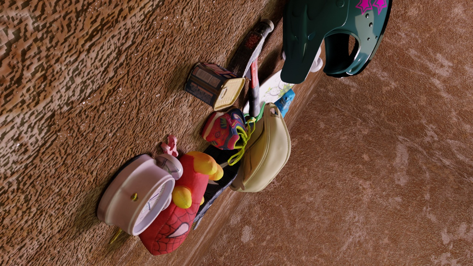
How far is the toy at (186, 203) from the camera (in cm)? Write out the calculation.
Edges: (209, 155), (150, 253)
Actual span ~ 22.6 cm
Span in pixels = sqrt((209 - 150)**2 + (253 - 155)**2) = 114 px
Focal length ~ 340 px
Depth = focal length * actual span / span in pixels = 340 * 22.6 / 114 = 67.4 cm
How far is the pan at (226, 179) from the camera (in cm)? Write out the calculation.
Edges: (246, 131), (193, 229)
Actual span ~ 34.4 cm
Span in pixels = sqrt((246 - 193)**2 + (229 - 131)**2) = 111 px
Depth = focal length * actual span / span in pixels = 340 * 34.4 / 111 = 105.4 cm
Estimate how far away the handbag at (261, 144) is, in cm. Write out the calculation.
Edges: (273, 103), (233, 190)
Actual span ~ 24.8 cm
Span in pixels = sqrt((273 - 233)**2 + (190 - 103)**2) = 96 px
Depth = focal length * actual span / span in pixels = 340 * 24.8 / 96 = 87.8 cm
